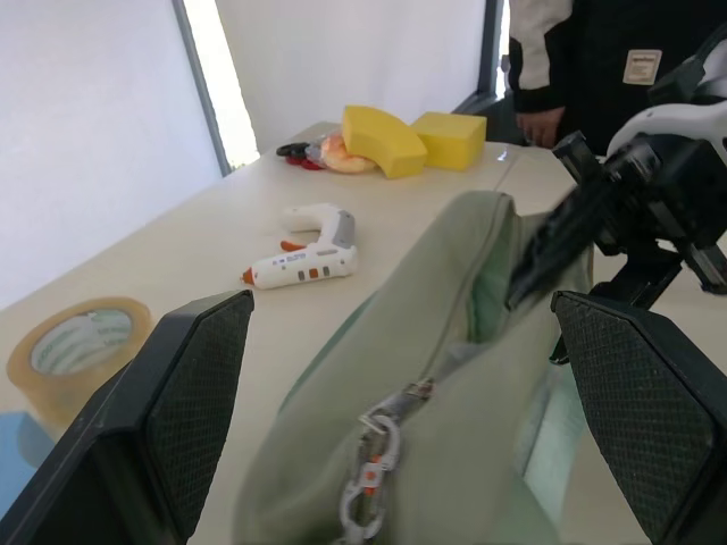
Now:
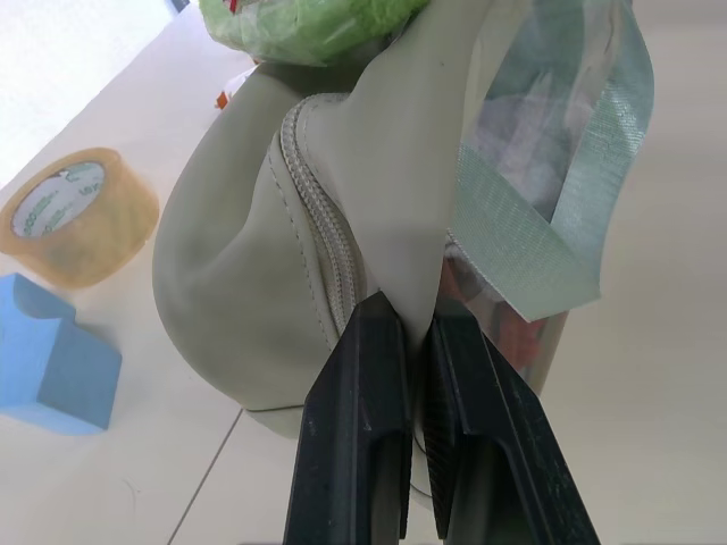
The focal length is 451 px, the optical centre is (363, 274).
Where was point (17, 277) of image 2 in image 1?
[25, 417]
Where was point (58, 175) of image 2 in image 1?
[86, 315]
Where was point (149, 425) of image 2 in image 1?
out of view
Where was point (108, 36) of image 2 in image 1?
[146, 173]
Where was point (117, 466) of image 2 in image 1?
out of view
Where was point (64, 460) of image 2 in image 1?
out of view
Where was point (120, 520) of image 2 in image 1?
out of view
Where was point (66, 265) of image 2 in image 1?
[68, 405]
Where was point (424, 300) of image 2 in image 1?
out of view
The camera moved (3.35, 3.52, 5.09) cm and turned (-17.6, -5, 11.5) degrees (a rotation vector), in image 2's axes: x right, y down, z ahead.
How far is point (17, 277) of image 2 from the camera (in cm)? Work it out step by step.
In image 1: (25, 417)
Lens distortion: small
Corrected for the turn = (25, 417) rotated by (17.6, 5, -11.5) degrees = (119, 324)
Parallax in x = 119 − 17 = 102 px
Pixels from centre = 119 − 363 = -244 px
Depth = (focal length × move right − pixels from centre × move ahead) ÷ parallax = (451 × 3.35 − (-244) × 5.09) ÷ 102 = (1510.85 − (-1241.96)) ÷ 102 = 2752.81 ÷ 102 = 27.0 cm
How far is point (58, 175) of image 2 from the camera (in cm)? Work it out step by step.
In image 1: (86, 315)
Lens distortion: small
Corrected for the turn = (86, 315) rotated by (17.6, 5, -11.5) degrees = (137, 226)
Parallax in x = 137 − 58 = 79 px
Pixels from centre = 137 − 363 = -226 px
Depth = (focal length × move right − pixels from centre × move ahead) ÷ parallax = (451 × 3.35 − (-226) × 5.09) ÷ 79 = (1510.85 − (-1150.34)) ÷ 79 = 2661.19 ÷ 79 = 33.7 cm
